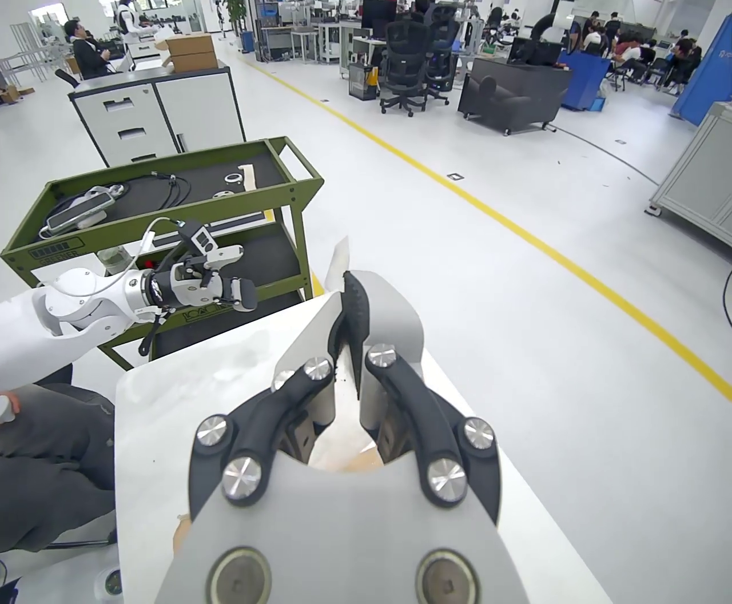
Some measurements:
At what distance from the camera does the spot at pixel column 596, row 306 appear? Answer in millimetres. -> ~1349 mm
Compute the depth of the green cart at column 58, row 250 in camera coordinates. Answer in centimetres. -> ~54.3 cm
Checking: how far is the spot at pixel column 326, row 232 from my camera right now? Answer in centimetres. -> ~174.9 cm
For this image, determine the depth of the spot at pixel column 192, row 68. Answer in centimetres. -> ~120.3 cm
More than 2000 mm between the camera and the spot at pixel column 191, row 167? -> no
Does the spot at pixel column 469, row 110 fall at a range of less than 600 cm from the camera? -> yes
